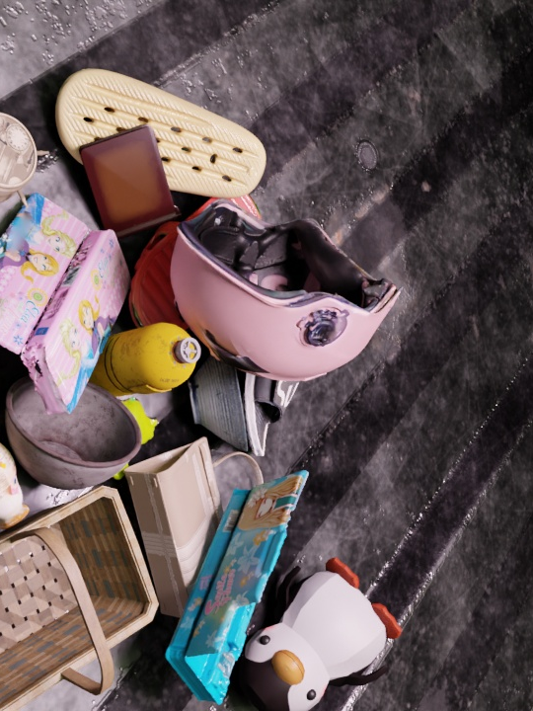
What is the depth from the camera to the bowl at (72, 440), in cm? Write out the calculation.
Opposite edges: (6, 433), (140, 433)
Physical size parallel to the image plane ~ 13.8 cm
Apparent size = 140 - 6 = 134 px
Focal length ~ 910 px
Depth = focal length * physical size / apparent size = 910 * 13.8 / 134 = 93.7 cm
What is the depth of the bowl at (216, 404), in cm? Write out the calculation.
Opposite edges: (209, 357), (249, 451)
Physical size parallel to the image plane ~ 12.1 cm
Apparent size = sqrt((249 - 209)**2 + (451 - 357)**2) = 102 px
Depth = focal length * physical size / apparent size = 910 * 12.1 / 102 = 108.0 cm
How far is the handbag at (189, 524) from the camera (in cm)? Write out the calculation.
Opposite edges: (253, 457), (160, 611)
Physical size parallel to the image plane ~ 21.1 cm
Apparent size = sqrt((253 - 160)**2 + (611 - 457)**2) = 180 px
Depth = focal length * physical size / apparent size = 910 * 21.1 / 180 = 106.7 cm
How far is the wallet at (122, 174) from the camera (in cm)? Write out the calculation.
Opposite edges: (114, 134), (144, 229)
Physical size parallel to the image plane ~ 11.3 cm
Apparent size = sqrt((144 - 114)**2 + (229 - 134)**2) = 100 px
Depth = focal length * physical size / apparent size = 910 * 11.3 / 100 = 102.8 cm
